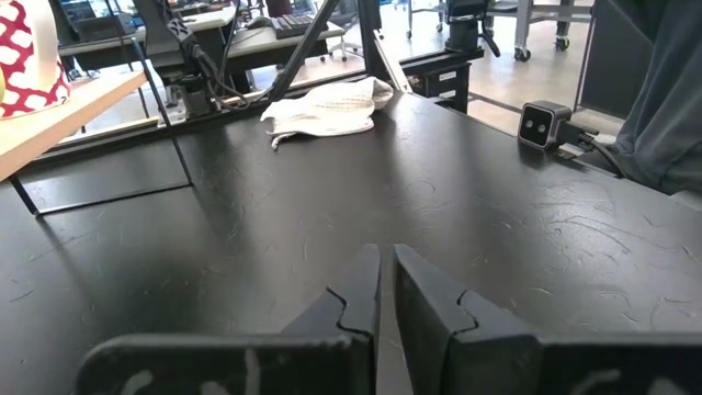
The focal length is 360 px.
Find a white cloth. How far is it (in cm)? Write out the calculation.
Location: (332, 111)
Endpoints: (273, 122), (389, 99)
Apparent size = √((389 − 273)² + (122 − 99)²) = 118 px
Real size ≈ 19.4 cm
Distance = focal length × real size / apparent size = 360 × 19.4 / 118 = 59.2 cm
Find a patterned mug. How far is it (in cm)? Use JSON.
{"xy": [33, 76], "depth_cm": 27.6}
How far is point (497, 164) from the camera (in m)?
0.408
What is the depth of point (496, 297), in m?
0.254
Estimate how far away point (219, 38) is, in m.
1.046
